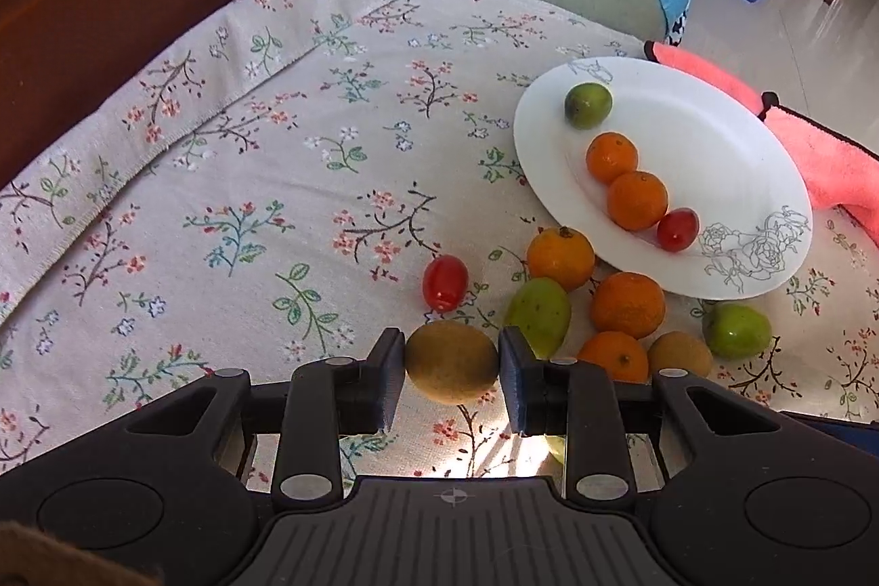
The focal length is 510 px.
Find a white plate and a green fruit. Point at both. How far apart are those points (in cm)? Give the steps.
White plate: at (726, 150), depth ≈ 32.0 cm
Green fruit: at (588, 104), depth ≈ 29.7 cm
Difference in the image plane ≈ 11.3 cm
Depth difference = 32.0 - 29.7 = 2.3 cm
Straight-line distance = √(difference in the image plane² + depth difference²) = √(11.3² + 2.3²) = 11.5 cm
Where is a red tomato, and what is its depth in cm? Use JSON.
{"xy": [677, 229], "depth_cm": 24.8}
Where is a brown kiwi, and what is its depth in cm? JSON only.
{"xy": [452, 362], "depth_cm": 13.9}
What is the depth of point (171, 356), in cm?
18.9
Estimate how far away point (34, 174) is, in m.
0.189
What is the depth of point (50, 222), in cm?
19.3
